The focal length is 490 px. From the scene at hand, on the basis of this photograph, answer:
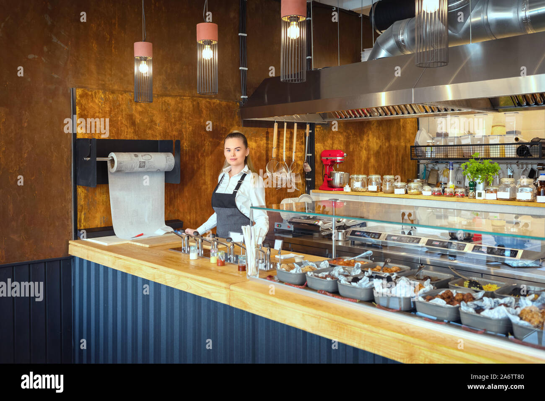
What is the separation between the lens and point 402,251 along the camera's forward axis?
2.17 meters

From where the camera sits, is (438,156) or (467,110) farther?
(438,156)

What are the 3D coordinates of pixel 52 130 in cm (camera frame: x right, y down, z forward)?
(-152, -48, 335)

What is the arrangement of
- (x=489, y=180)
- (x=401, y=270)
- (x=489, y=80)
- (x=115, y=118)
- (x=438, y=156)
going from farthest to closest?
(x=438, y=156)
(x=489, y=180)
(x=115, y=118)
(x=489, y=80)
(x=401, y=270)

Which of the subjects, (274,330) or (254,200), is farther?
(254,200)

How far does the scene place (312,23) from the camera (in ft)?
16.9

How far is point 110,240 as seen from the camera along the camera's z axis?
3428mm

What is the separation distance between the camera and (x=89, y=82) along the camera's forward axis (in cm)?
353

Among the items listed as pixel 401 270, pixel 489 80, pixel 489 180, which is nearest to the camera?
pixel 401 270

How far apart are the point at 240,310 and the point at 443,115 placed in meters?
2.75

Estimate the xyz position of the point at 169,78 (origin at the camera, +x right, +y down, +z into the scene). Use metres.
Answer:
(-0.85, -1.00, 4.00)

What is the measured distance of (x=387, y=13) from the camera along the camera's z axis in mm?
4367

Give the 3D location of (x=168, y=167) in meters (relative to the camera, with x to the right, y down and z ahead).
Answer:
(-0.79, -0.25, 3.72)

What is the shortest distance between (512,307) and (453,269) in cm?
40

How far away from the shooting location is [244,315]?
7.35ft

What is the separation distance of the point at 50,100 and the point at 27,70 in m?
0.23

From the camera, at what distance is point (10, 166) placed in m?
3.19

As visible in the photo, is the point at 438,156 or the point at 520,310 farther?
the point at 438,156

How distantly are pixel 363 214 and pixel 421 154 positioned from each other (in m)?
4.33

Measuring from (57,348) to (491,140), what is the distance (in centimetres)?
492

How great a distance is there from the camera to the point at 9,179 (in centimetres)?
319

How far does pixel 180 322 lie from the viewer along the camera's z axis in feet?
8.62

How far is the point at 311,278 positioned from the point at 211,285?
554 mm
